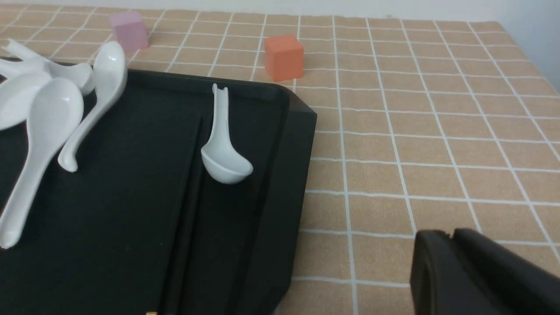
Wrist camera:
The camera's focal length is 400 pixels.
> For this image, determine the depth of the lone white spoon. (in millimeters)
330
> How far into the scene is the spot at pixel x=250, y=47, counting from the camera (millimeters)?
489
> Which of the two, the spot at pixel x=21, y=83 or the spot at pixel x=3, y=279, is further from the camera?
spot at pixel x=21, y=83
